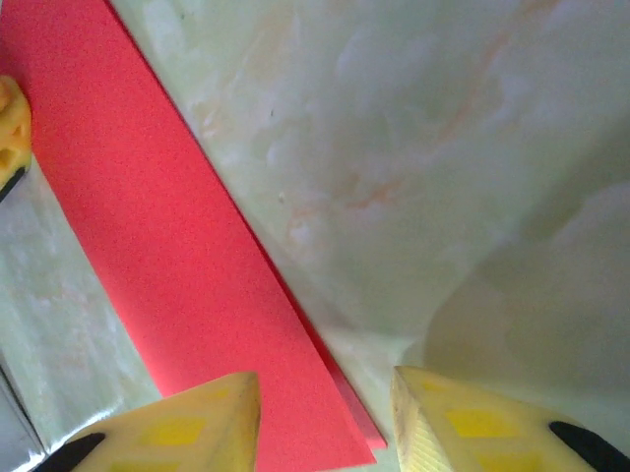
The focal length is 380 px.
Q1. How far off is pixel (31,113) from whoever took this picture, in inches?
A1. About 6 in

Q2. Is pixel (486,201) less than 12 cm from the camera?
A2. Yep

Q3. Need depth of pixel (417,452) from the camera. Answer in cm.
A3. About 7 cm

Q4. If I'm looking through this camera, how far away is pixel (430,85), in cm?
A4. About 7 cm

